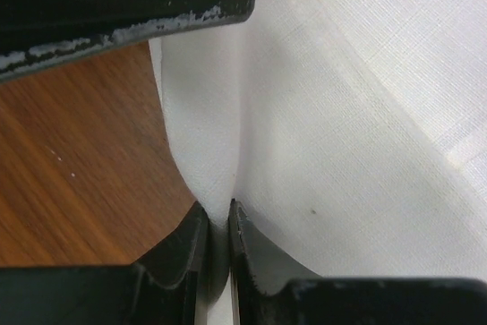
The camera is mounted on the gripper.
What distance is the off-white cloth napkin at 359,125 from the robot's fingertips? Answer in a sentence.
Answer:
From the end effector fingertips to the off-white cloth napkin at 359,125 it is 64 millimeters.
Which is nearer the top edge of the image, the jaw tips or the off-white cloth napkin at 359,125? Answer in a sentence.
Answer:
The off-white cloth napkin at 359,125 is nearer the top of the image than the jaw tips.
